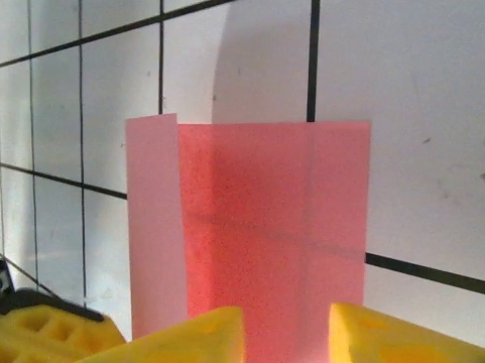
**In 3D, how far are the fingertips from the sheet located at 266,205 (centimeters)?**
7.7 cm

